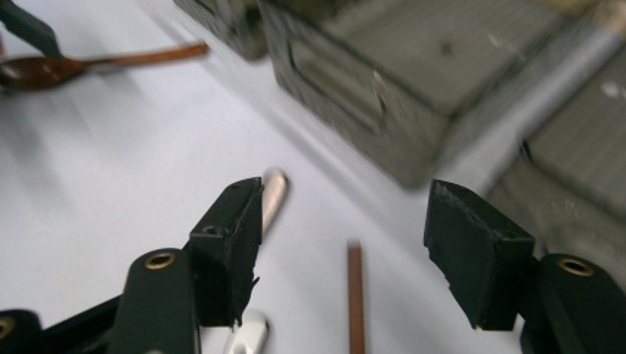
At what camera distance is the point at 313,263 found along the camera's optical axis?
0.184 meters

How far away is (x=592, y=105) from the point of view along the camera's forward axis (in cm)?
22.7

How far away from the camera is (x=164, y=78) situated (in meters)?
0.280

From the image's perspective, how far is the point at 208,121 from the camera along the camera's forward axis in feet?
0.816

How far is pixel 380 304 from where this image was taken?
0.170 meters

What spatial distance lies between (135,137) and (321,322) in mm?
195

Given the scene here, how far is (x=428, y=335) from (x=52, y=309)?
20.9 cm

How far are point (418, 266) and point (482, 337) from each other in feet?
0.144

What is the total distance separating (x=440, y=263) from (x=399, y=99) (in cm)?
8.7

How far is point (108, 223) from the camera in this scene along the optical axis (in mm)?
209

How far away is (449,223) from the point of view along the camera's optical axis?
0.088 metres

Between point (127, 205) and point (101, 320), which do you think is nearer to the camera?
point (101, 320)

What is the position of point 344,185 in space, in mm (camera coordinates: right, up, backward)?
(21, -5, -208)

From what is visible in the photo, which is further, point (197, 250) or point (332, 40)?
point (332, 40)

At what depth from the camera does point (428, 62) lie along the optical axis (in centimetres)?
26.3

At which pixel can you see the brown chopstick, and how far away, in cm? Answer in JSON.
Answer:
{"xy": [356, 294], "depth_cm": 17.2}

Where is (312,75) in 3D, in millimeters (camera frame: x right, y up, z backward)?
(0, 66, -208)

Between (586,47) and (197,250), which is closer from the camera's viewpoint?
(197,250)
